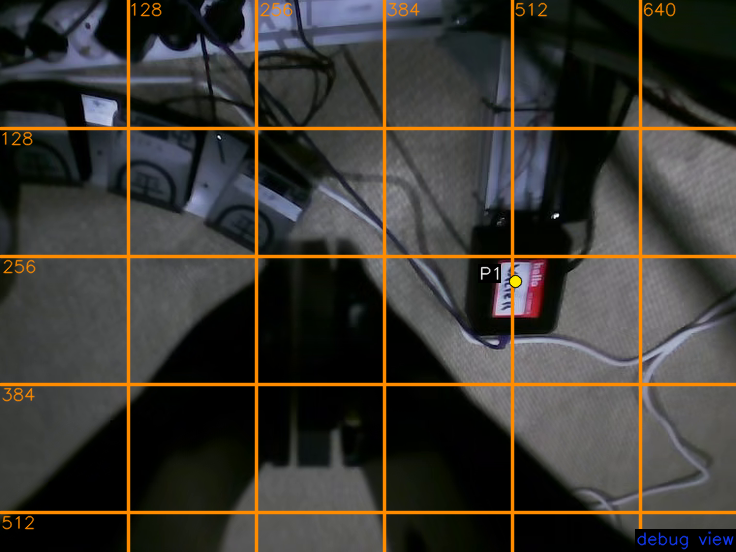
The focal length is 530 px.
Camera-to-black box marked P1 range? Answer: ~58.7 centimetres
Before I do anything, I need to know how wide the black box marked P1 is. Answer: ~10.4 centimetres
